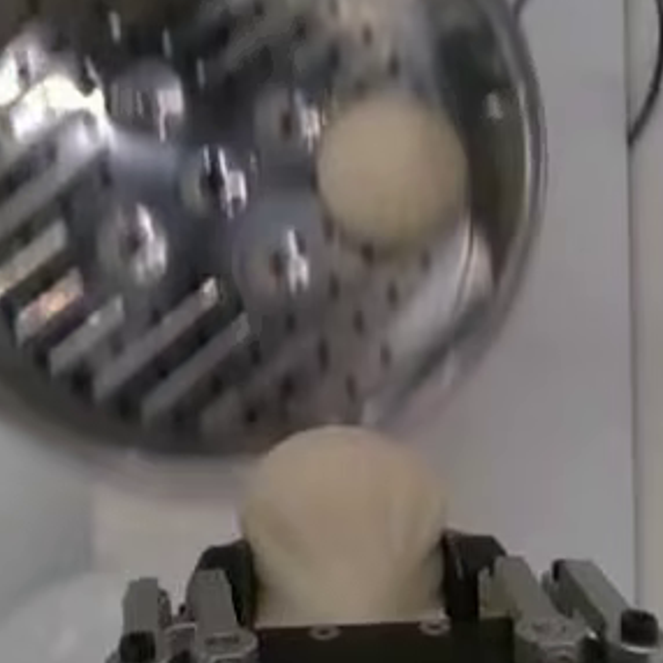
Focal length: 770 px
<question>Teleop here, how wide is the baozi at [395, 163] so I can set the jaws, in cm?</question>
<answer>7.4 cm</answer>
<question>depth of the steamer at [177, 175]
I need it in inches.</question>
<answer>15.0 in</answer>
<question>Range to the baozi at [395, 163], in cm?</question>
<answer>36.7 cm</answer>
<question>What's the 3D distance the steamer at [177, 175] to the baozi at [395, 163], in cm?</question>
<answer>10.8 cm</answer>
